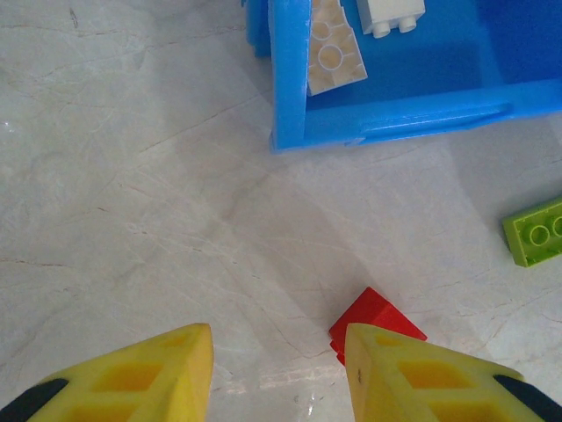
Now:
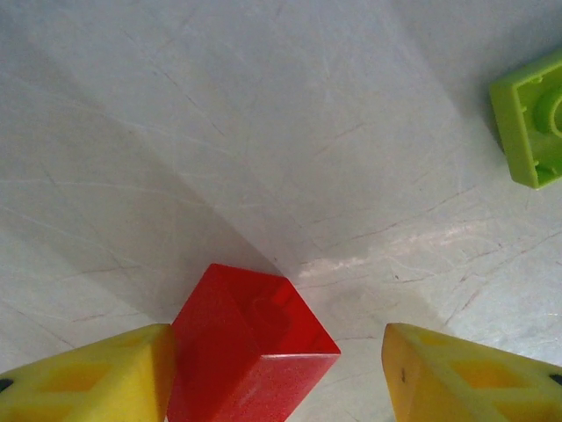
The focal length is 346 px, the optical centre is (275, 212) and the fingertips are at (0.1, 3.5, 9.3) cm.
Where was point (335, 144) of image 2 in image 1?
[433, 238]
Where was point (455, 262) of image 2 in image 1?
[488, 307]
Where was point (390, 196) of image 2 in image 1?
[457, 267]
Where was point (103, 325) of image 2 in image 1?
[302, 323]
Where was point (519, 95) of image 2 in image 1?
[516, 225]
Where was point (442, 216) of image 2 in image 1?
[481, 280]
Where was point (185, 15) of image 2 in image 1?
[378, 178]
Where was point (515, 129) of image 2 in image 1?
[515, 240]
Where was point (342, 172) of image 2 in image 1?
[435, 252]
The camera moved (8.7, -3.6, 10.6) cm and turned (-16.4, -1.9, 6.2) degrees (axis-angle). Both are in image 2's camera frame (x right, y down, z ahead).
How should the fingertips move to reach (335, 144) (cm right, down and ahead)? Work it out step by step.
In image 1: (433, 238)
Lens distortion: small
Corrected for the turn = (433, 238) rotated by (16.4, 1.9, -6.2) degrees = (448, 119)
Disparity in x = 448 − 335 = 113 px
Pixels from centre = 448 − 275 = 173 px
Depth = (focal length × move right − pixels from centre × move ahead) ÷ disparity = (346 × 8.7 − 173 × 10.6) ÷ 113 = (3010.2 − 1833.8) ÷ 113 = 1176.4 ÷ 113 = 10.4 cm
Right of the camera = (x − centre x) × depth ÷ focal length = (335 − 275) × 10.4 ÷ 346 = 1.8 cm
Down from the camera = (y − centre y) × depth ÷ focal length = (144 − 212) × 10.4 ÷ 346 = -2.0 cm
From the fingertips = (right, down, depth) − fingertips = (1.8, -2.0, 10.4) − (0.1, 3.5, 9.3) = (1.7, -5.5, 1.1) cm
If I closed now, would that point be between the fingertips? no
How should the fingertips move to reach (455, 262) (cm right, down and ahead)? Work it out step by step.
In image 1: (488, 307)
Lens distortion: small
Corrected for the turn = (488, 307) rotated by (16.4, 1.9, -6.2) degrees = (502, 183)
Disparity in y = 183 − 262 = -79 px
Pixels from centre = 183 − 212 = -29 px
Depth = (focal length × move down − pixels from centre × move ahead) ÷ disparity = (346 × (-3.6) − (-29) × 10.6) ÷ (-79) = (-1245.6 − (-307.4)) ÷ (-79) = -938.2 ÷ (-79) = 11.9 cm
Right of the camera = (x − centre x) × depth ÷ focal length = (455 − 275) × 11.9 ÷ 346 = 6.2 cm
Down from the camera = (y − centre y) × depth ÷ focal length = (262 − 212) × 11.9 ÷ 346 = 1.7 cm
From the fingertips = (right, down, depth) − fingertips = (6.2, 1.7, 11.9) − (0.1, 3.5, 9.3) = (6.1, -1.8, 2.6) cm
If I closed now, would that point be between the fingertips? no
